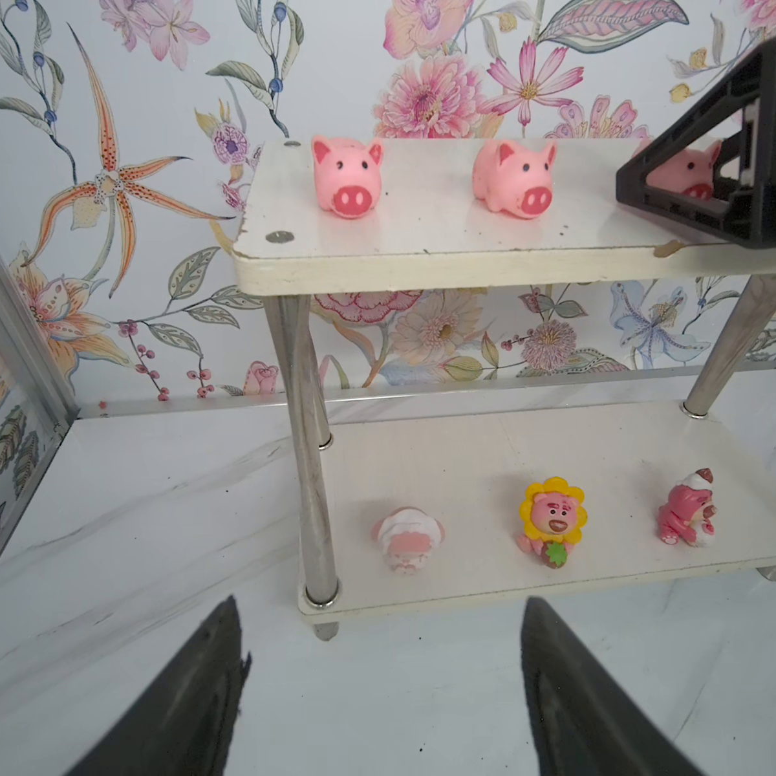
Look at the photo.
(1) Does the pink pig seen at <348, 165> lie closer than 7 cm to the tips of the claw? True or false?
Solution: False.
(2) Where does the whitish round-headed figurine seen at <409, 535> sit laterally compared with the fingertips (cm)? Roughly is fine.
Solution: 2 to the right
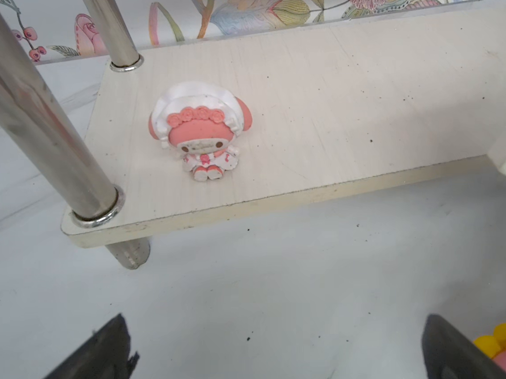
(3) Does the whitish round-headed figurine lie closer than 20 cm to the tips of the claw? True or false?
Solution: True.
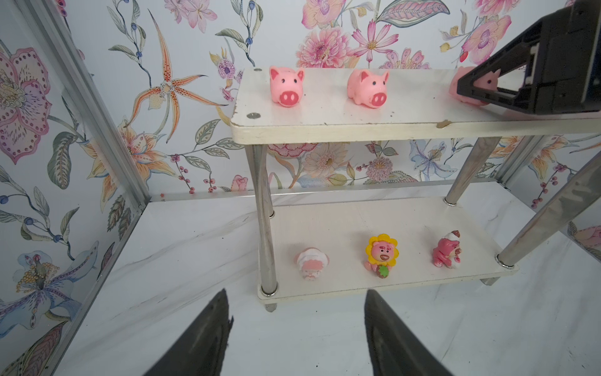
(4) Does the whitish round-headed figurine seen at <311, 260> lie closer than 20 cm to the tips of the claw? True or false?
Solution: False.
